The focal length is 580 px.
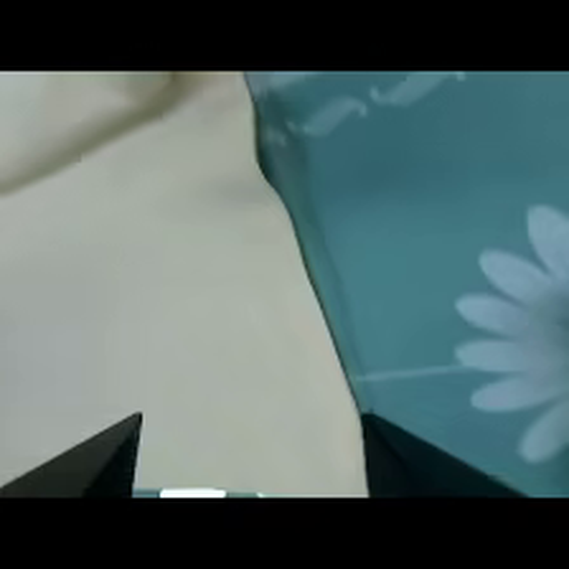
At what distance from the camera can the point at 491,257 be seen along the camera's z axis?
0.719ft

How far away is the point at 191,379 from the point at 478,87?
0.196 m

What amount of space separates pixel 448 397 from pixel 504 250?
0.065 m

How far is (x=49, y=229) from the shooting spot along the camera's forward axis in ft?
1.097

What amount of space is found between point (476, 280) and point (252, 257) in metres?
0.099

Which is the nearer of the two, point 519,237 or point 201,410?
point 519,237

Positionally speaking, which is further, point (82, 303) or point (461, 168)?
point (82, 303)

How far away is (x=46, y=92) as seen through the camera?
0.303 metres

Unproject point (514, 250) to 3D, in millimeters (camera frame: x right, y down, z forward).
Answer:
(99, -24, 215)

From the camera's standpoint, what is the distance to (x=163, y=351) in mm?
322

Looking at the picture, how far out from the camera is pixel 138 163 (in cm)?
28.8

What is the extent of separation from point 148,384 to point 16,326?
4.15 inches

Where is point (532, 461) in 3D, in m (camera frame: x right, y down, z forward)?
(0.114, 0.058, 0.234)

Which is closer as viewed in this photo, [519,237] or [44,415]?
[519,237]

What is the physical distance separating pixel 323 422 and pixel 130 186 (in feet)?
0.499

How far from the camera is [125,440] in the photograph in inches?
6.81

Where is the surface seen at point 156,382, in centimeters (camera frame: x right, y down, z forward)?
(-5.2, 3.8, 33.2)

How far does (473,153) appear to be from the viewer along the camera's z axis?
0.211 m

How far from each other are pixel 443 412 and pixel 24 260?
253 millimetres

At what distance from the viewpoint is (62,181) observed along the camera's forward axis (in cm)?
31.8

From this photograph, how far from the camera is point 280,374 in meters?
0.285
